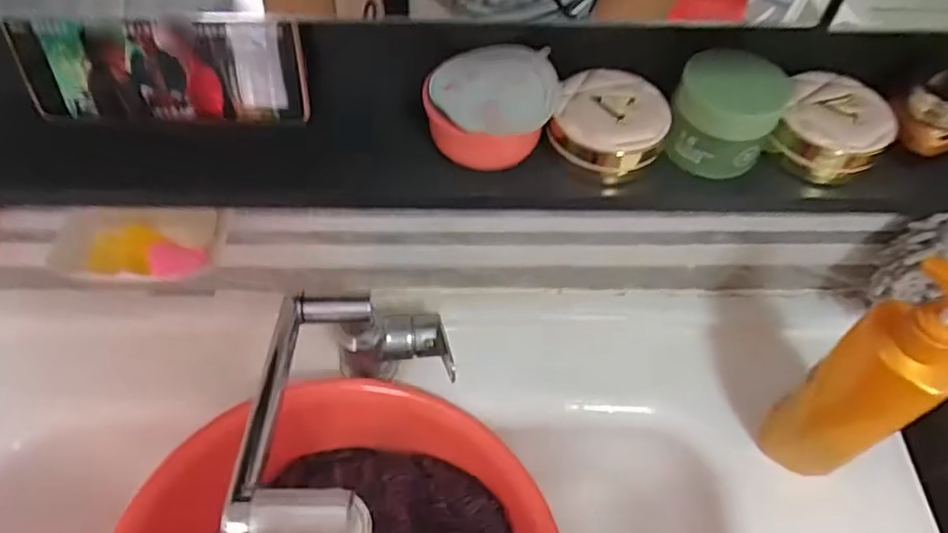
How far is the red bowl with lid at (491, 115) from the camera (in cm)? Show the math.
Opposite edges: (421, 95), (560, 95)
Real span across the line of sight ≈ 8.5 cm
Apparent span = 560 - 421 = 139 px
Focal length ≈ 660 px
Distance = focal length · real span / apparent span = 660 · 8.5 / 139 = 40.4 cm
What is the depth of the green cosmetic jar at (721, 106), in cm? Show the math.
Opposite edges: (751, 52), (690, 174)
Real span across the line of sight ≈ 8.2 cm
Apparent span = √((751 - 690)² + (174 - 52)²) = 136 px
Distance = focal length · real span / apparent span = 660 · 8.2 / 136 = 39.8 cm
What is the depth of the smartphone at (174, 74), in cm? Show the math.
Opposite edges: (19, 68), (306, 68)
Real span across the line of sight ≈ 17.5 cm
Apparent span = 306 - 19 = 287 px
Distance = focal length · real span / apparent span = 660 · 17.5 / 287 = 40.2 cm
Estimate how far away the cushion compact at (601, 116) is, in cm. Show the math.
Opposite edges: (549, 122), (672, 122)
Real span across the line of sight ≈ 7.7 cm
Apparent span = 672 - 549 = 123 px
Distance = focal length · real span / apparent span = 660 · 7.7 / 123 = 41.3 cm
